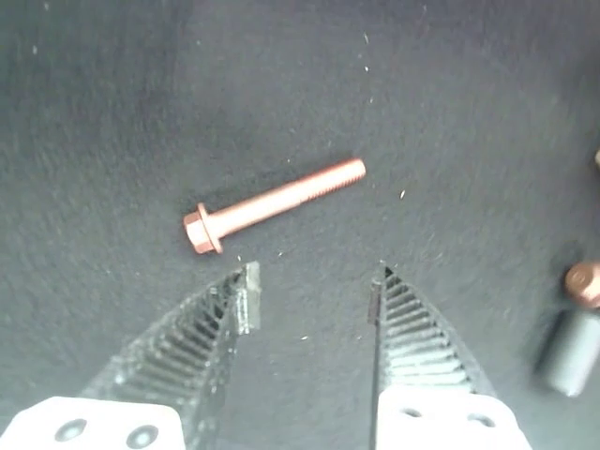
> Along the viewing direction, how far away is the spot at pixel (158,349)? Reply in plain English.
0.088 m from the camera.
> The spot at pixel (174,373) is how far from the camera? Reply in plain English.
The camera is 0.084 m from the spot at pixel (174,373).
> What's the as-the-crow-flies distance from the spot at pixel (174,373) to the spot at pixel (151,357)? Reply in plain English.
Roughly 0.006 m in a straight line.
